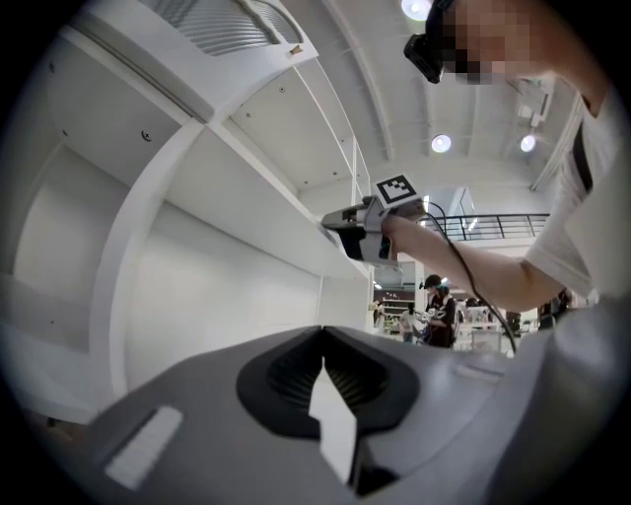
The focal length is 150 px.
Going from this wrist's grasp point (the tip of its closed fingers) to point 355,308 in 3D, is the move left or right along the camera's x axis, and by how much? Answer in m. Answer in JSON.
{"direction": "right", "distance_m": 0.161}

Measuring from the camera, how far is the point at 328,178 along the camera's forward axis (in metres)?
0.533

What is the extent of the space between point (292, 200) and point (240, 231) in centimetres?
18.1

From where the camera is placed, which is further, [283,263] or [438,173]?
[438,173]

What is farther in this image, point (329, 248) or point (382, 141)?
point (382, 141)

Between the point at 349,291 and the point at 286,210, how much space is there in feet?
1.792

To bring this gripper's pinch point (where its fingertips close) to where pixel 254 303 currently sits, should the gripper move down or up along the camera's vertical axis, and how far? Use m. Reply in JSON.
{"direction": "down", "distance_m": 0.099}

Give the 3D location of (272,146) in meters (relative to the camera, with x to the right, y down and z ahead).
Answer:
(-0.147, -0.345, 0.418)

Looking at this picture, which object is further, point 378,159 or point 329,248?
point 378,159

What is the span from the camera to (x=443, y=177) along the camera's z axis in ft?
13.675

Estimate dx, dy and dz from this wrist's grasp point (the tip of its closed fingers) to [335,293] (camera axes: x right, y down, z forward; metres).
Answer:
(0.079, 0.148, 0.583)

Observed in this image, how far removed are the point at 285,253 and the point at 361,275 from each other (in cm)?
32.2

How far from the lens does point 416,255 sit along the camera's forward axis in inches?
8.50

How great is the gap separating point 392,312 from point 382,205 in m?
7.358

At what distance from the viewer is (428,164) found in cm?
395.8

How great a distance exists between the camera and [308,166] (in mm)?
490

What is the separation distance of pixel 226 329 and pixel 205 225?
26.1 cm

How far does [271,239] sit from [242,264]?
4.78 inches

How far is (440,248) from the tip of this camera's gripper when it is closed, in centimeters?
20.6

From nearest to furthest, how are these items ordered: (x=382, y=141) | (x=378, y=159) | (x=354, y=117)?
(x=354, y=117) → (x=382, y=141) → (x=378, y=159)

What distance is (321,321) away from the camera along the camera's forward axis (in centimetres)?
67.8

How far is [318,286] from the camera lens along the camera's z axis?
2.382 ft

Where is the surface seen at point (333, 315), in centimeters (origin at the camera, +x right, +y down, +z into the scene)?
(7.6, 30.0, 66.3)

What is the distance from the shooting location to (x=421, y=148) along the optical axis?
361.9 centimetres

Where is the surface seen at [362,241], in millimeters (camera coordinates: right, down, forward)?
(76, -17, 247)

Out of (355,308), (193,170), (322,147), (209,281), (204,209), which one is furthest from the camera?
(355,308)

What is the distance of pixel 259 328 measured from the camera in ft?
1.345
